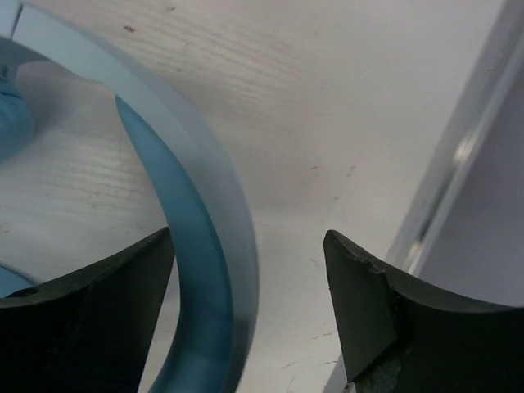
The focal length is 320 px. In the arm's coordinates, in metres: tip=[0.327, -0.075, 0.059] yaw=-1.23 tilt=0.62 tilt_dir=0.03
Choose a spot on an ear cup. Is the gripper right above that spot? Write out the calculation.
Ear cup: at (17, 123)
Where the gripper would land: (235, 206)
Offset right in the image ≈ -0.085 m
Offset up in the image ≈ 0.053 m
Image right, in the arm's axes = (cos(yaw), sin(yaw)) = (cos(-1.23), sin(-1.23)) = (0.334, -0.942)
Image up, in the arm's axes = (-sin(yaw), cos(yaw)) = (0.942, 0.334)
Move = offset right * image right + offset up * image up = -0.085 * (0.334, -0.942) + 0.053 * (0.942, 0.334) = (0.022, 0.098) m
Target = tip + move = (0.327, -0.075) + (0.022, 0.098) = (0.349, 0.023) m
Distance to move = sqrt(0.022^2 + 0.098^2) = 0.100 m
Lined up (within 0.02 m)? 0.100 >= 0.02, so no
